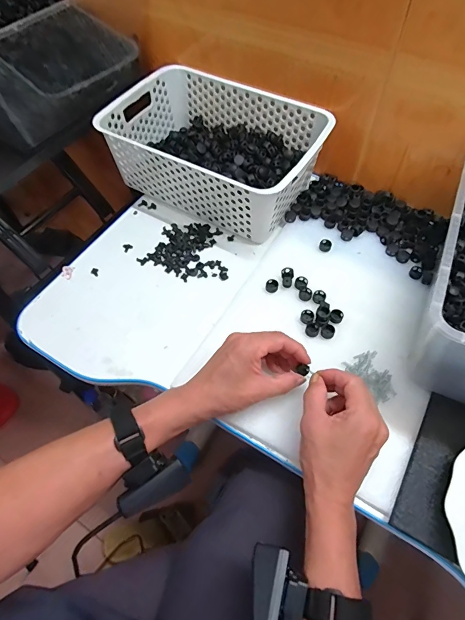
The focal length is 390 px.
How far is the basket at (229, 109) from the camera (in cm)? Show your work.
Edge pixels: (110, 103), (305, 190)
Actual size: about 33.4 cm
Size in pixels = sqrt((305 - 110)^2 + (190 - 103)^2) = 214 px
Depth = focal length * actual size / size in pixels = 390 * 33.4 / 214 = 60.9 cm
